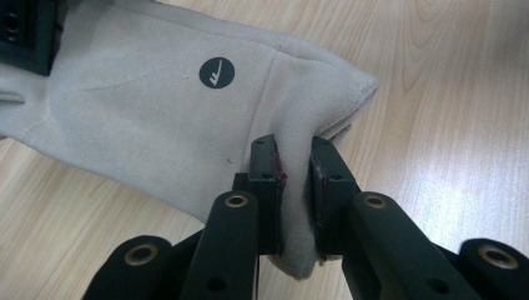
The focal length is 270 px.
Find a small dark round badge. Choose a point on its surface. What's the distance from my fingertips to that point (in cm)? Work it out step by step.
Where the fingertips would meet: pixel (287, 168), depth ≈ 11.4 cm
Small dark round badge: pixel (217, 70), depth ≈ 13.8 cm
Forward = object depth - fingertip depth = 13.8 - 11.4 = 2.4 cm
Right of the fingertips ≈ -3.3 cm
Down from the fingertips ≈ -4.8 cm
Straight-line distance = √(forward² + right² + down²) = √(2.4² + (-3.3)² + (-4.8)²) = 6.3 cm
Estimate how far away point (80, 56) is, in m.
0.14
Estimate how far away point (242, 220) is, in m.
0.07
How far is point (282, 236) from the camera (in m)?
0.09
